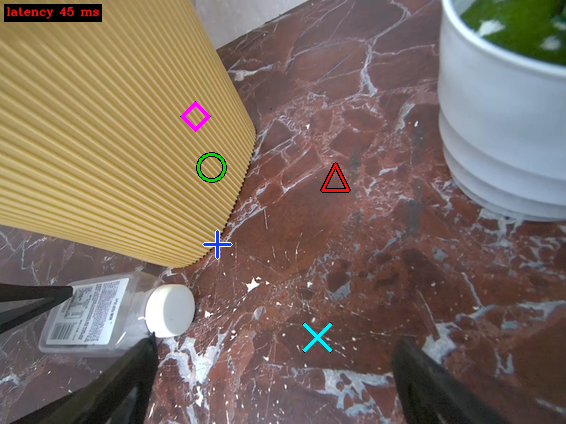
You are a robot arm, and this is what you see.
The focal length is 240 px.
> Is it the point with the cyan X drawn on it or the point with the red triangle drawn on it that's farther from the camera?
point with the red triangle drawn on it
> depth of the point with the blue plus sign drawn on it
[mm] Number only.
244
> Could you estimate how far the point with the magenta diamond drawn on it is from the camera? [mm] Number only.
193
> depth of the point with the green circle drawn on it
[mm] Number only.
219
